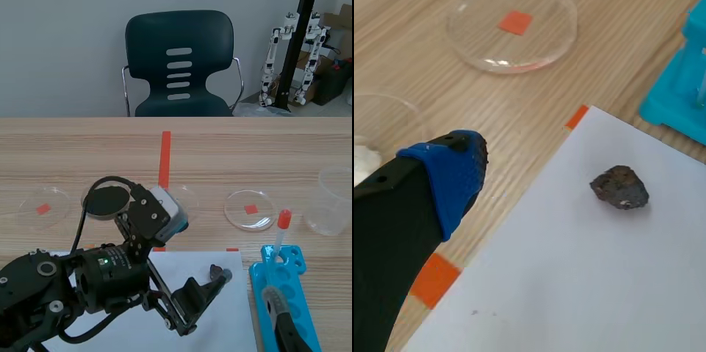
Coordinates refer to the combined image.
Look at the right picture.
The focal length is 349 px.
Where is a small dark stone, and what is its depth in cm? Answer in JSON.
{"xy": [620, 188], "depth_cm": 16.5}
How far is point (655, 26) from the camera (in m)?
0.252
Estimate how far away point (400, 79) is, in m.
0.221
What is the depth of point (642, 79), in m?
0.225
